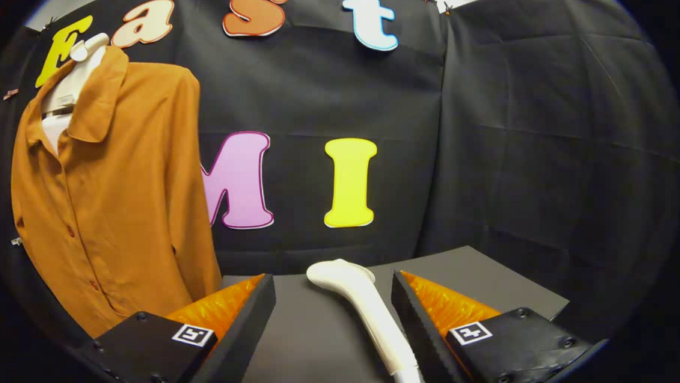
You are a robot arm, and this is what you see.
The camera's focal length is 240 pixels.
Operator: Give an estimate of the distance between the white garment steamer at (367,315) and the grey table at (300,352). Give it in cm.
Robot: 10.2
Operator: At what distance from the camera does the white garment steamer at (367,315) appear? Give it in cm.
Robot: 25.4
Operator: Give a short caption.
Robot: Gripper near a white handheld tool
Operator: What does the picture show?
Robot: A gripper reaches toward a white handheld tool on a grey surface, with a hanging shirt and colorful letters in front of a black backdrop.
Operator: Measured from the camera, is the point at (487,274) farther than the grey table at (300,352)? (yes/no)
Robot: yes
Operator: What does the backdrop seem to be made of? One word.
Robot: Fabric
